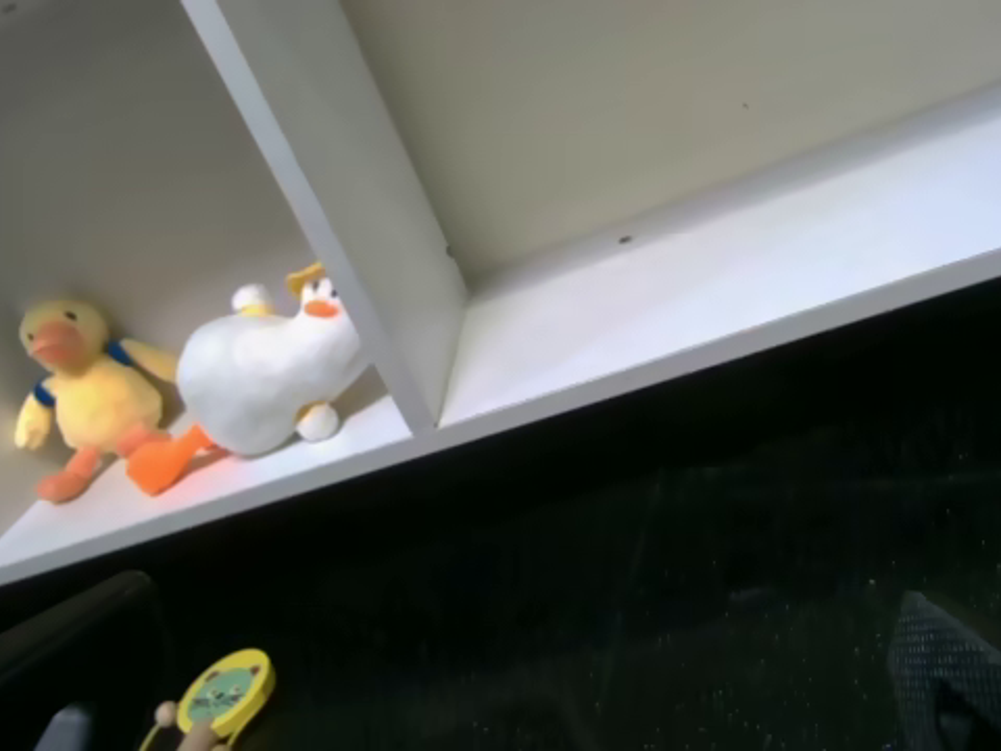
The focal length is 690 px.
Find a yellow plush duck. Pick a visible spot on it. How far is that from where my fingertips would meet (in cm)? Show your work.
Where the fingertips would meet: pixel (490, 591), depth ≈ 9.9 cm
Yellow plush duck: pixel (101, 395), depth ≈ 44.6 cm
Ahead = object depth - fingertip depth = 44.6 - 9.9 = 34.7 cm
Right of the fingertips ≈ -25.4 cm
Down from the fingertips ≈ -2.2 cm
Total distance = √(ahead² + right² + down²) = √(34.7² + (-25.4)² + (-2.2)²) = 43.1 cm
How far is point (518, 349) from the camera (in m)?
0.36
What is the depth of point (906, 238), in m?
0.30
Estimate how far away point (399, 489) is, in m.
0.46
